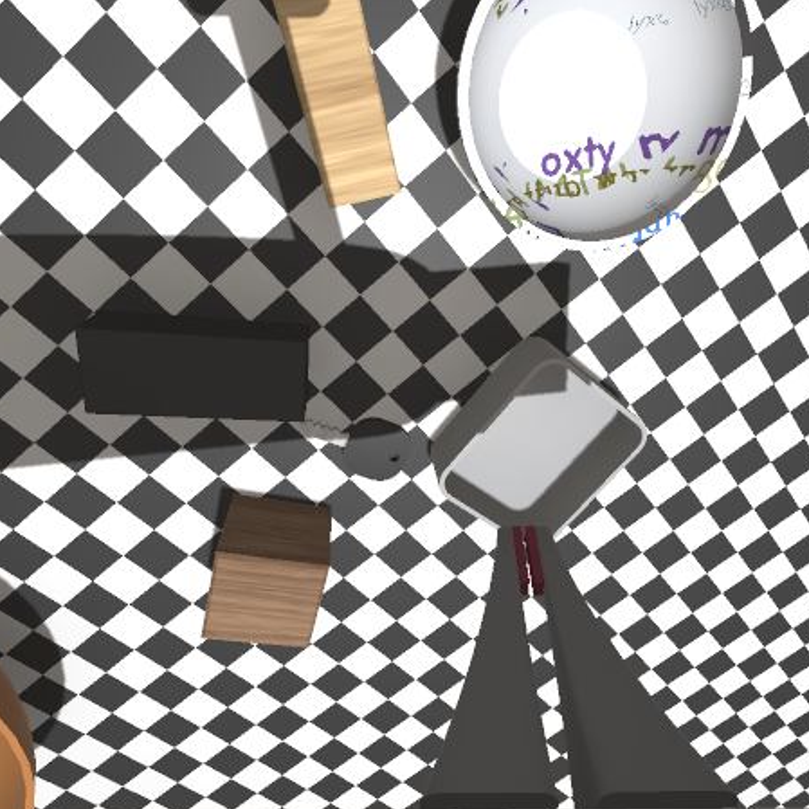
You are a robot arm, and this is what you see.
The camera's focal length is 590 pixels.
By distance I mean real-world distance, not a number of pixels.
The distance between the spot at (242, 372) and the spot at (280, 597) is 9 centimeters.
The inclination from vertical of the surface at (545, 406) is 90 deg.
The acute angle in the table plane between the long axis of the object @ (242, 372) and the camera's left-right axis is 5 deg.
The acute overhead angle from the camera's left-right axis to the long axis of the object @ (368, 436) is 24 deg.
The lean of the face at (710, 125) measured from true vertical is 17 deg.
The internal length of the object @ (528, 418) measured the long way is 7 centimeters.
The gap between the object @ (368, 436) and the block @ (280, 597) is 2 centimeters.
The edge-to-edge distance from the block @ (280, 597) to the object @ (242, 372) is 4 centimeters.
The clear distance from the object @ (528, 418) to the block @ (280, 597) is 5 centimeters.
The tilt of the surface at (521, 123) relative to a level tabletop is 0 deg.
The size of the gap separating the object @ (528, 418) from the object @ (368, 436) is 1 centimeter.
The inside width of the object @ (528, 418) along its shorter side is 6 centimeters.
